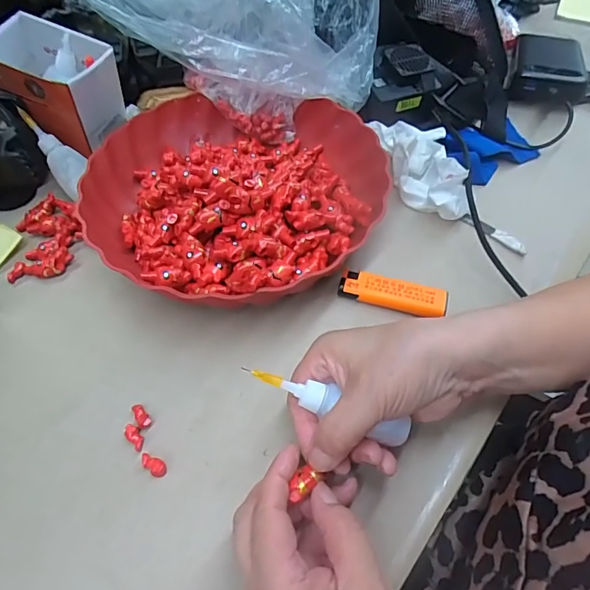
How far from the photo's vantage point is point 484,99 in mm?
478

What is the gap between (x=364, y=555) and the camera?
209 millimetres

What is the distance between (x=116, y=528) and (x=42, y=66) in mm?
423

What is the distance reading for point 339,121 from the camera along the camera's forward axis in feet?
1.376

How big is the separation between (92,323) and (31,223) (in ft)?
0.416

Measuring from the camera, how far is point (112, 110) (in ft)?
1.462

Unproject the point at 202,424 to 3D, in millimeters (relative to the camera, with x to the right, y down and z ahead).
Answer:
(-61, 84, 294)

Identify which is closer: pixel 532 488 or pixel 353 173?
pixel 532 488

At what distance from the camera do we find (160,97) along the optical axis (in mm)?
437

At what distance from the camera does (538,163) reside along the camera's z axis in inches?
17.89

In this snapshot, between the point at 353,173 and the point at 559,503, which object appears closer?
the point at 559,503

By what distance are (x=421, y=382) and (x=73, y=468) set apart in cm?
21.7

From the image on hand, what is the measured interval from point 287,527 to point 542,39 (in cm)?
65.6

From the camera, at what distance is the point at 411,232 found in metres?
0.393

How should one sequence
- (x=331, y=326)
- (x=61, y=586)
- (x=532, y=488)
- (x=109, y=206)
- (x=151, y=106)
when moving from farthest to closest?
(x=151, y=106), (x=109, y=206), (x=331, y=326), (x=61, y=586), (x=532, y=488)

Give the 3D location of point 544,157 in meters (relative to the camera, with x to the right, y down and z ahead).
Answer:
(0.250, -0.138, 0.452)

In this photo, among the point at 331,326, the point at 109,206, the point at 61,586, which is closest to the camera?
the point at 61,586

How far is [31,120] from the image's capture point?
39.9cm

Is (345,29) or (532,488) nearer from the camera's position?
(532,488)

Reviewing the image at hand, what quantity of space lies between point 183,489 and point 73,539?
6.4 centimetres

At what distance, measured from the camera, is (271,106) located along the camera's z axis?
0.432m

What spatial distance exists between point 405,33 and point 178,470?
483 mm

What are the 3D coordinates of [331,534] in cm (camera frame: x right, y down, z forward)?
(1.7, 11.5, 21.6)
